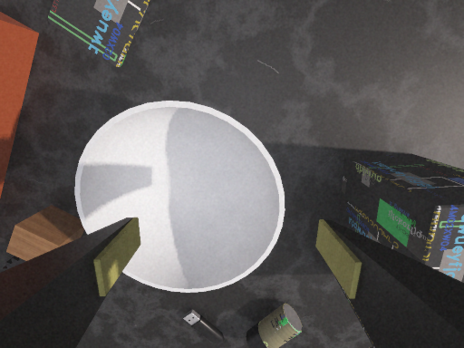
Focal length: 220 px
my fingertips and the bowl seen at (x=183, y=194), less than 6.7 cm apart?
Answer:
no
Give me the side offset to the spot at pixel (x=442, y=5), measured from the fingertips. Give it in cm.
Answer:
right by 13.6
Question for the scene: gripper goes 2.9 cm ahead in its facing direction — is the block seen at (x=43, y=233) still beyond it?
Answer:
yes
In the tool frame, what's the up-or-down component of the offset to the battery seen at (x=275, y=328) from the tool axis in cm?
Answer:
down by 13.3
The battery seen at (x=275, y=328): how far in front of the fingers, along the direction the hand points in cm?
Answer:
6.1
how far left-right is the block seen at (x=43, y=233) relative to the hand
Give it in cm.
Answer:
left by 14.1
